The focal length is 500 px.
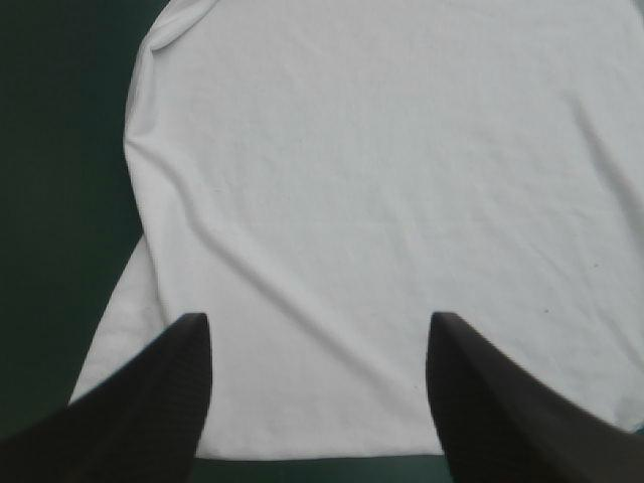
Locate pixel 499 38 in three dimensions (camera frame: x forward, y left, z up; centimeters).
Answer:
(42.3, -15.3, 15.0)

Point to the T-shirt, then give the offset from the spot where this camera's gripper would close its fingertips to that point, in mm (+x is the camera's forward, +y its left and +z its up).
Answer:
(382, 181), offset (259, -48, 58)

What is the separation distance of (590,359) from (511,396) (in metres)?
0.303

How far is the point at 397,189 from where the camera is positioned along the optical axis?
37.7 centimetres

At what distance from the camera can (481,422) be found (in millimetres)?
87

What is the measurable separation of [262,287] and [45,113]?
22.6cm

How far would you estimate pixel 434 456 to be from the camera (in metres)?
0.311

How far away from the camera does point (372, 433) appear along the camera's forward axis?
31.6cm

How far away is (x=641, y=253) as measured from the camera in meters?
0.360

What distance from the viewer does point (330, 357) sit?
1.100 ft

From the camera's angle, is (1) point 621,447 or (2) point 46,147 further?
(2) point 46,147

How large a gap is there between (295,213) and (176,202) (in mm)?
88

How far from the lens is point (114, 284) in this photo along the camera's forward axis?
0.352m

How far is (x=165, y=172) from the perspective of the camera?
0.378m

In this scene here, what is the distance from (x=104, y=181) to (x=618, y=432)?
374 mm

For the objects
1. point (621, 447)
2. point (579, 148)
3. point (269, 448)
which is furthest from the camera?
point (579, 148)

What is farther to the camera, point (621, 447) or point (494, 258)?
point (494, 258)

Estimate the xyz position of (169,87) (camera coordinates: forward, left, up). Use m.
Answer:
(0.409, 0.121, 0.106)
